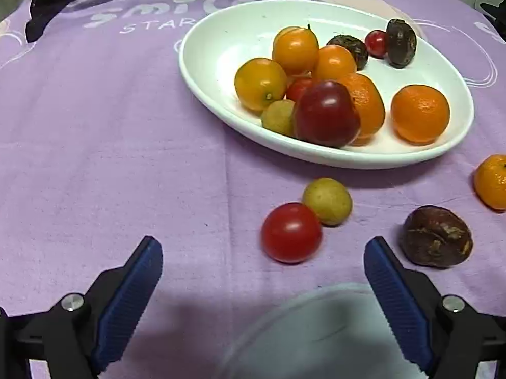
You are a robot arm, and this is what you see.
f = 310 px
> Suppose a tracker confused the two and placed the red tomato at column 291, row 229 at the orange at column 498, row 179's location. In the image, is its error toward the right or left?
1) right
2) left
1) right
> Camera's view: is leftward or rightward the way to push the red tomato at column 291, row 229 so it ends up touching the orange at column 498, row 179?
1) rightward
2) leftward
1) rightward
